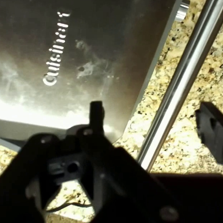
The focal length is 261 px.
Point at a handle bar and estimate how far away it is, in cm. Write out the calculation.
Location: (192, 55)
Endpoints: (180, 60), (199, 69)
Apparent span = √((199 − 180)² + (69 − 60)²) = 21 px
Actual span ≈ 2.1 cm
Distance from the camera = focal length × actual span / apparent span = 261 × 2.1 / 21 = 26.1 cm
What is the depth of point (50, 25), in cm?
24.6
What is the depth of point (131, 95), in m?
0.301
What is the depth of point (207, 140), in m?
0.151
